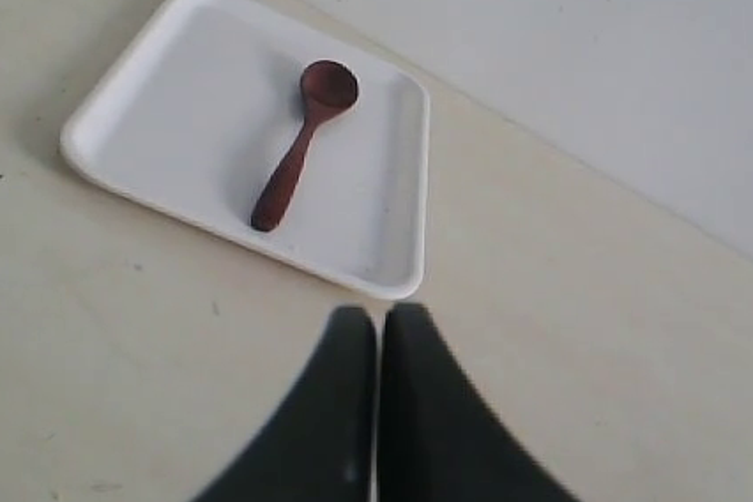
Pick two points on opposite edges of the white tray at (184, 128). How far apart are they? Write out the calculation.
Real size ≈ 19.5 cm
Edges: (113, 67), (425, 197)
Apparent size = sqrt((425 - 113)^2 + (197 - 67)^2) = 338 px
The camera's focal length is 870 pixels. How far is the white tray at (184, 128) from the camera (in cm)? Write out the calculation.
Depth = focal length * real size / apparent size = 870 * 19.5 / 338 = 50.2 cm
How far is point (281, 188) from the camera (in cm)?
46.9
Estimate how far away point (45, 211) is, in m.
0.393
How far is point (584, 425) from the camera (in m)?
0.439
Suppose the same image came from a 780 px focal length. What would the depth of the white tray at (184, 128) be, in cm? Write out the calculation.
Depth = focal length * real size / apparent size = 780 * 19.5 / 338 = 45.0 cm
